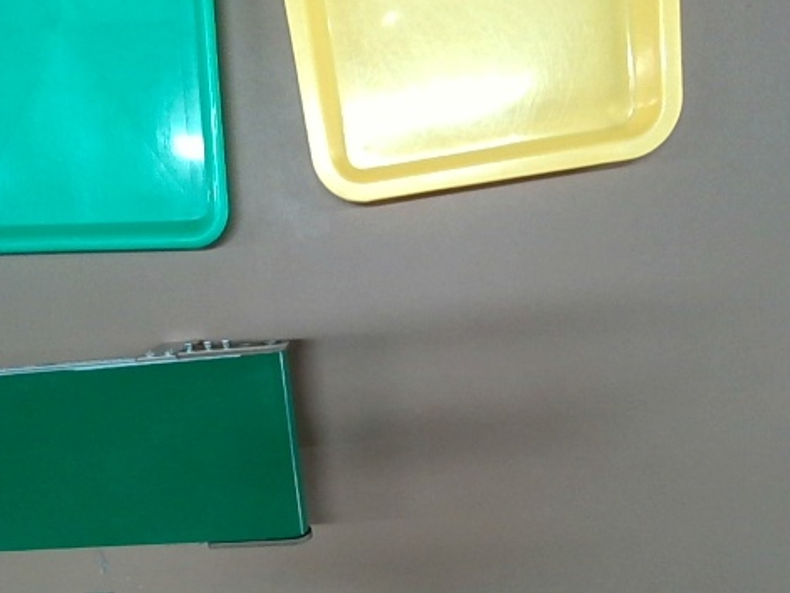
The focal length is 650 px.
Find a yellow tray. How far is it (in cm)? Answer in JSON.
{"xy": [442, 82], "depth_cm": 48.3}
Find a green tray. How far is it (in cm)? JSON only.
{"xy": [163, 448], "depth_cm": 49.8}
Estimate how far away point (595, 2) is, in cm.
46.1
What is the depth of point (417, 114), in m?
0.490
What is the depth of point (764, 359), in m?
0.514
